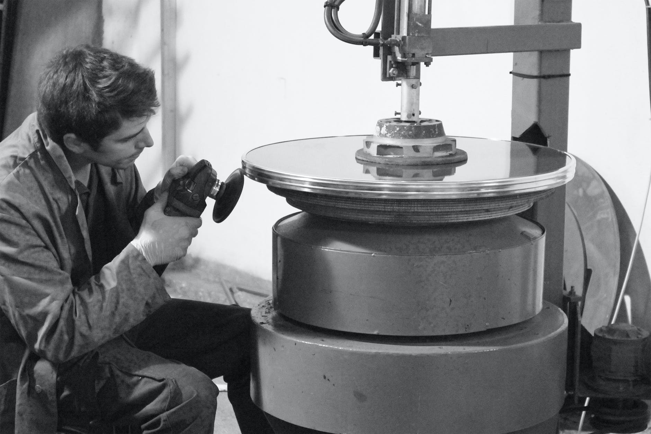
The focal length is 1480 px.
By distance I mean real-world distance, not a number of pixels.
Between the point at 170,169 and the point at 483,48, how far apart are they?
2.23 ft

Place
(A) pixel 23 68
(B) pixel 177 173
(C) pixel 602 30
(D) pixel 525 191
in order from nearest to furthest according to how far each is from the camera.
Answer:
(D) pixel 525 191 < (B) pixel 177 173 < (C) pixel 602 30 < (A) pixel 23 68

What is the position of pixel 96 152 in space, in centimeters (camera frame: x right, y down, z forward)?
(-44, -13, 288)

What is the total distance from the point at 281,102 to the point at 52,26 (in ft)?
5.94

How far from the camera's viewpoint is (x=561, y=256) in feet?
10.5

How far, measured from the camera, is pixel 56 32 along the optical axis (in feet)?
24.5

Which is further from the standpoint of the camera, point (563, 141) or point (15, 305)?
point (563, 141)

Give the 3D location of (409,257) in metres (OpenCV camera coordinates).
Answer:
(0.14, 0.07, 2.44)

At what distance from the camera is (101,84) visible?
2.80m

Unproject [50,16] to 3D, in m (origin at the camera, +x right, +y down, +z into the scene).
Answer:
(-1.39, -1.02, 7.51)

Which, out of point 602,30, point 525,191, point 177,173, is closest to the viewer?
point 525,191

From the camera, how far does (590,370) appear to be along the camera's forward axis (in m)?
3.20

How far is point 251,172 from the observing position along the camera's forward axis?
2.70 metres

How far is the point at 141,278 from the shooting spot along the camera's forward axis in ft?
8.97

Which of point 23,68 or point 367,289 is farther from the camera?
point 23,68

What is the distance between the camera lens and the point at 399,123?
277 cm

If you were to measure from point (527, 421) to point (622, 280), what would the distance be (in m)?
1.86

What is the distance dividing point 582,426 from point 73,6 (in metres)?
4.12

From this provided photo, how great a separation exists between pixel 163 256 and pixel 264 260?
384cm

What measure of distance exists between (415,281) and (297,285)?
0.91ft

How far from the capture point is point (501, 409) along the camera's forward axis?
2500 mm

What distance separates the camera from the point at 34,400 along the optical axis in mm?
2708

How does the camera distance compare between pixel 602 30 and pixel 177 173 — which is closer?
pixel 177 173
